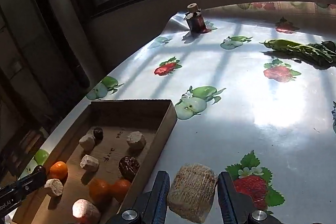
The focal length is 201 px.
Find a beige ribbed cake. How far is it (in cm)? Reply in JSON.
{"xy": [192, 191], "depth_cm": 10.2}
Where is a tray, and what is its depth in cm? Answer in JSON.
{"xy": [167, 123], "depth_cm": 29.2}
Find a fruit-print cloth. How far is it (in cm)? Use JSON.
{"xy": [292, 127], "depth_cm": 25.5}
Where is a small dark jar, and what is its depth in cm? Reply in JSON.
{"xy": [196, 21], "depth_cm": 59.8}
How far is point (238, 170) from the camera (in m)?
0.234
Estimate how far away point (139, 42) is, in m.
1.623
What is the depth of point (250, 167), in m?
0.233
